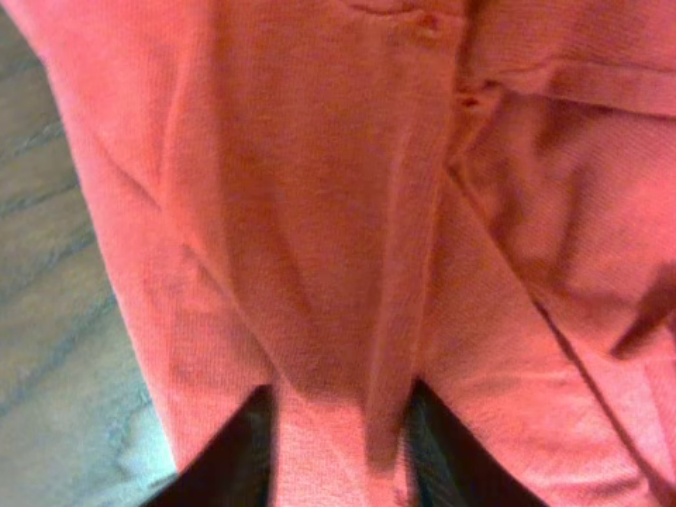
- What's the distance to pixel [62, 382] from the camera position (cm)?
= 10.5
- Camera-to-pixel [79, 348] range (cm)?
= 10.3
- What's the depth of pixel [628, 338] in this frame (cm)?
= 9.0
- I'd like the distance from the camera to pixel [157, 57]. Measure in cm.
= 8.5
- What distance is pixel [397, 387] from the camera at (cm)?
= 9.3
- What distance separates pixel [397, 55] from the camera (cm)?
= 8.2
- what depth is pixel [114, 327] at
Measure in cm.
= 10.2
